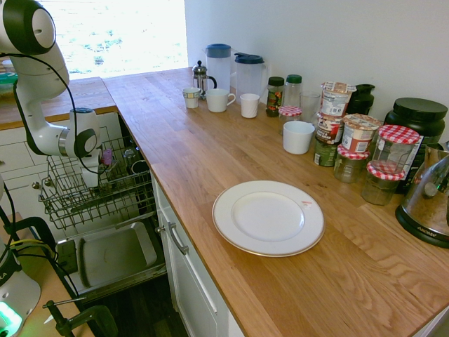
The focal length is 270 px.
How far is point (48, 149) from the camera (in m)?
0.818
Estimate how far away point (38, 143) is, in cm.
80.6
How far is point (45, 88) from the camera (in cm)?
66.8
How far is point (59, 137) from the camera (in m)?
0.810
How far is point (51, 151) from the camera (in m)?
0.822
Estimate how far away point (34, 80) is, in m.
0.650
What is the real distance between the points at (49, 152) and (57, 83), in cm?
25.7
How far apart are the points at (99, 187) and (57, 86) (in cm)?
49.0
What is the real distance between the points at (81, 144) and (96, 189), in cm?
30.4
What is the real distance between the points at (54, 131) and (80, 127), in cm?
7.2
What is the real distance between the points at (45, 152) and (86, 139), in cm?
12.8
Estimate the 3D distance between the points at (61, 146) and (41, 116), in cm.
10.1
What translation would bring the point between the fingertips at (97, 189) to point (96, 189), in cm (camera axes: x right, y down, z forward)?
0.0, -0.1, -1.2
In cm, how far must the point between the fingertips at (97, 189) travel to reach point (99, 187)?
2.3
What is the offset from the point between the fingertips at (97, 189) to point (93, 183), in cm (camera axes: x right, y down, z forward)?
4.9, -3.3, -13.6
